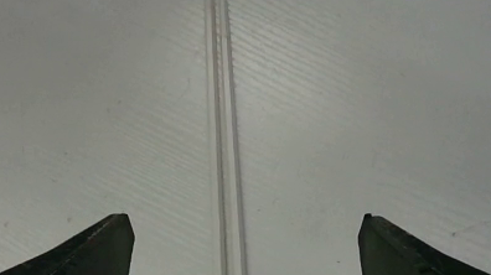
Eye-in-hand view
**I need the approach-axis distance from the fingertips to the white stick at (237, 249). Round it. Don't use digits.**
six centimetres

